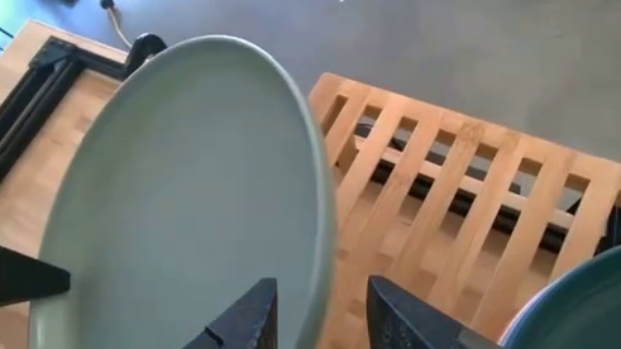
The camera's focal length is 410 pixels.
Q: What's the straight-line gap from fingertip to the mint green plate at <598, 324>? In centimeters, please. Digits only.
A: 14.7
Q: My fingers vs the grey-white plate at <194, 213>: how far apart, left to right? In centimeters, please. Digits only. Positive means right.
A: -5.4
Q: Please estimate how far the grey-white plate at <194, 213> lies ahead of the gripper tips along its pointing axis. In centimeters, please. Digits only.
A: 8.9
